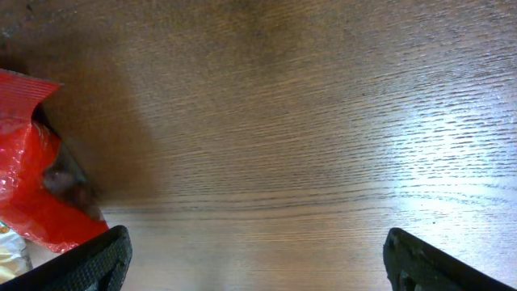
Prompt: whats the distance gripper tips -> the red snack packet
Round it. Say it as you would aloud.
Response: seventeen centimetres

